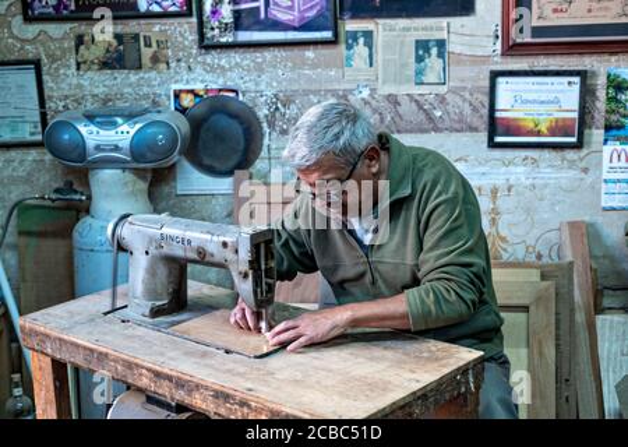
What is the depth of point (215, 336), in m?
1.922
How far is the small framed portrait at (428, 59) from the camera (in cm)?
310.5
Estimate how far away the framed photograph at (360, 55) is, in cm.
313.3
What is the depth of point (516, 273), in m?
2.975
